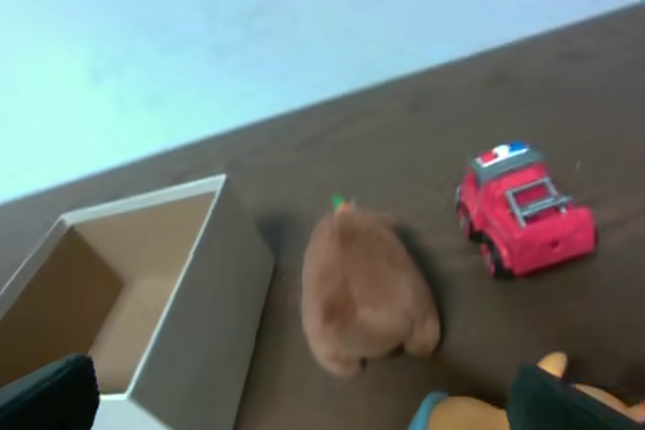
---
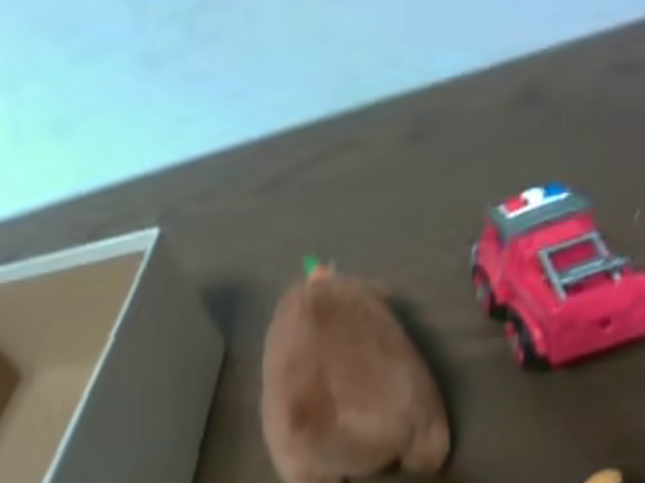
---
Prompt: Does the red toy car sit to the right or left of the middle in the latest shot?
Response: right

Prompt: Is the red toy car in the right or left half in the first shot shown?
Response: right

